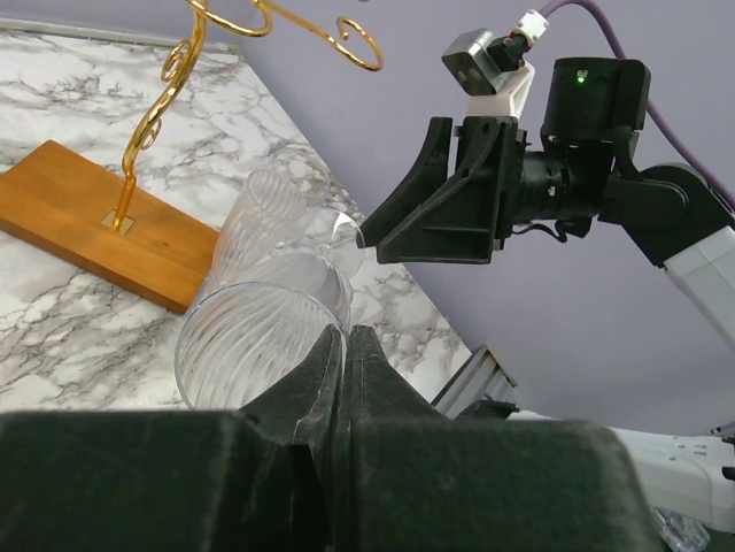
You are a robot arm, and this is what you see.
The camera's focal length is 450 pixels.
pixel column 503, row 116-pixel column 155, row 50 closer to camera ... pixel column 503, row 116
pixel column 89, row 529-pixel column 642, row 18 closer to camera ... pixel column 89, row 529
pixel column 240, row 97-pixel column 118, row 165 closer to camera ... pixel column 118, row 165
pixel column 476, row 207 distance to camera (mm) ... 305
